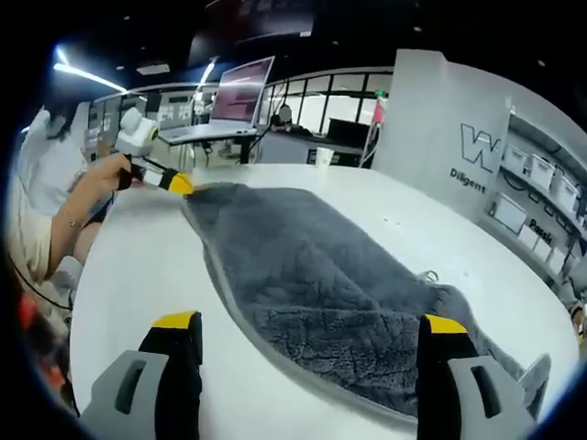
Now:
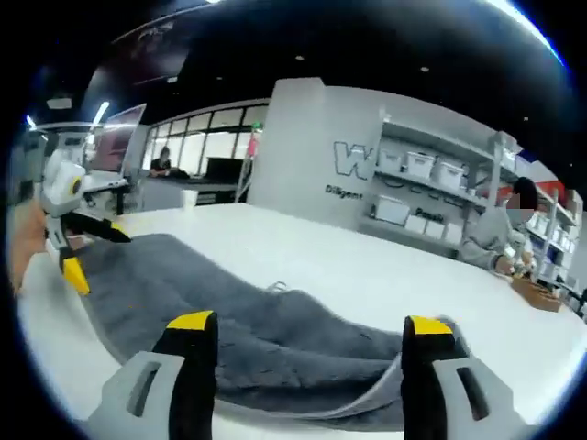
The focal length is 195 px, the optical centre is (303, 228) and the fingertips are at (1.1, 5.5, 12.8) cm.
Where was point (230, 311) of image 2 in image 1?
[389, 295]
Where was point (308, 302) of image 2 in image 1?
[463, 303]
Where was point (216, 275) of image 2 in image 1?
[370, 247]
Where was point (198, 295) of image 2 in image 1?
[354, 268]
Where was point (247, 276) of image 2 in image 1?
[397, 255]
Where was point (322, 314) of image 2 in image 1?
[468, 319]
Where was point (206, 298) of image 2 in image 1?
[363, 274]
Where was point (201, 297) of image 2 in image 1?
[357, 271]
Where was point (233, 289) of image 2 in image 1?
[389, 268]
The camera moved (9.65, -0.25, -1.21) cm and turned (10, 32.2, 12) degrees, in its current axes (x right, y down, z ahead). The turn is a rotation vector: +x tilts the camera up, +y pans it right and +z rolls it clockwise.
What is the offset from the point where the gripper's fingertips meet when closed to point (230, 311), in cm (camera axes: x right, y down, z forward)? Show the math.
Same point in image 1: (389, 295)
Lens distortion: too large to triangulate
Depth by eye ≈ 23.0 cm
Right of the camera ≈ -9.8 cm
Down from the camera ≈ 11.0 cm
Offset = (right, down, depth) - fingertips = (-9.8, 11.0, 23.0) - (1.1, 5.5, 12.8) = (-10.9, 5.5, 10.2) cm
Between the fingers? no
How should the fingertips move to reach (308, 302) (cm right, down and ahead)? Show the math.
Same point in image 1: (463, 303)
Lens distortion: too large to triangulate
Depth by eye ≈ 26.1 cm
Right of the camera ≈ 0.7 cm
Down from the camera ≈ 10.3 cm
Offset = (right, down, depth) - fingertips = (0.7, 10.3, 26.1) - (1.1, 5.5, 12.8) = (-0.4, 4.8, 13.3) cm
Between the fingers? no
